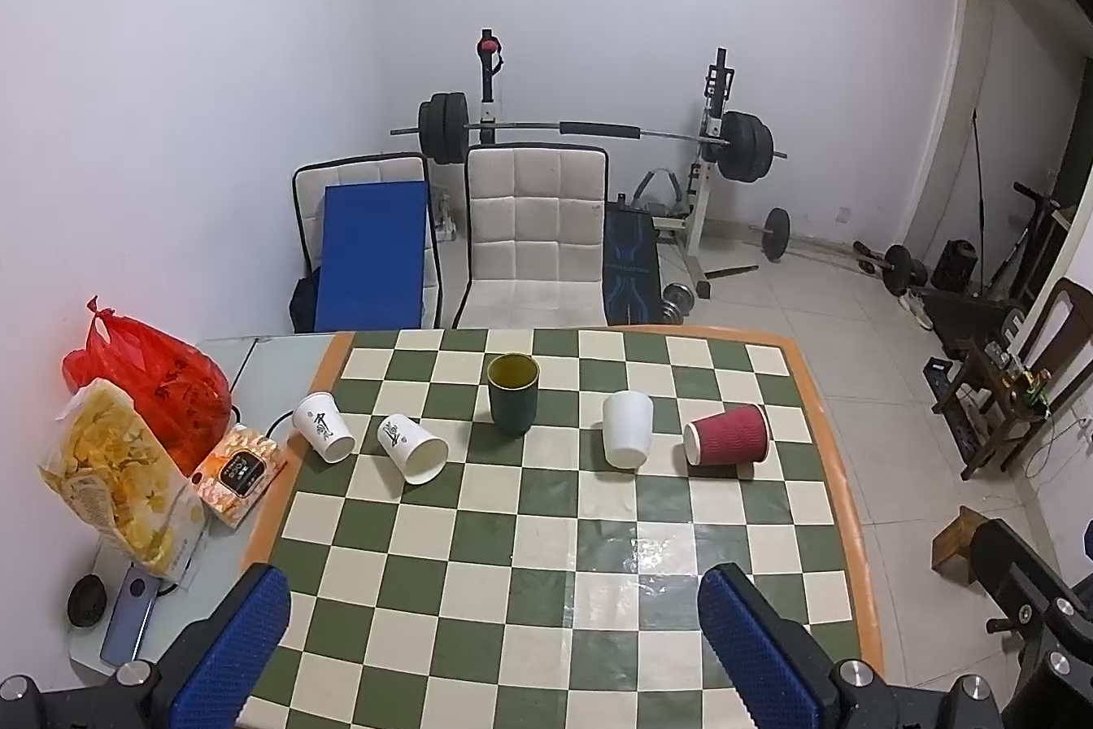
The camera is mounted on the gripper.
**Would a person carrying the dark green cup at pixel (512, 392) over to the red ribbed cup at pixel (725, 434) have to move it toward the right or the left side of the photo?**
right

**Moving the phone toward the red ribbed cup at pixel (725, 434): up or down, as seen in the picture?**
up

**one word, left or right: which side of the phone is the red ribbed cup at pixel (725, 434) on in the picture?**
right

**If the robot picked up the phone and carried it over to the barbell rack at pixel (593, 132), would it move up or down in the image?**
up

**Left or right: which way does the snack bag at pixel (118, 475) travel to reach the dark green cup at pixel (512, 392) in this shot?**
right

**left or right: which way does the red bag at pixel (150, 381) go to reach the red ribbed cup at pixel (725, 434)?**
right

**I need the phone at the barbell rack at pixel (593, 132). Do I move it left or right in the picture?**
right

